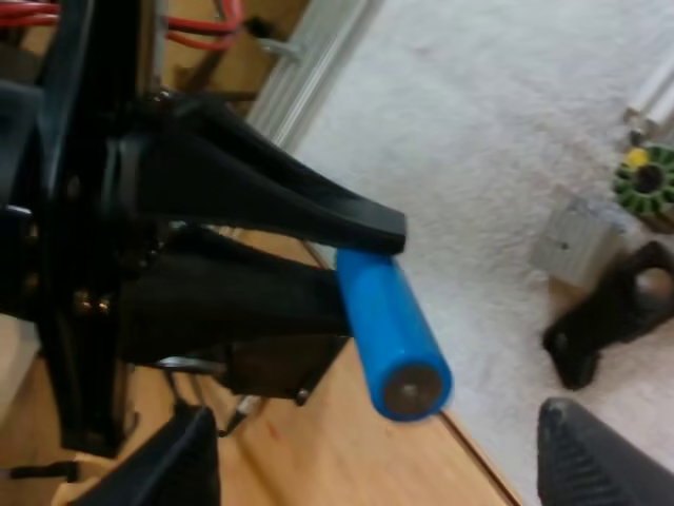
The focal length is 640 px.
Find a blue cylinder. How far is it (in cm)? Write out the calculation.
Position in the image: (408, 374)
Edge pixels: (355, 341), (425, 321)
Size in pixels = sqrt((425 - 355)**2 + (341 - 321)**2) = 73 px
Real size ~ 1.7 cm
Depth = focal length * real size / size in pixels = 640 * 1.7 / 73 = 14.9 cm
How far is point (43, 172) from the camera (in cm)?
15.2
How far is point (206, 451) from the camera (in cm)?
10.6
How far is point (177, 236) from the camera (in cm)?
19.4
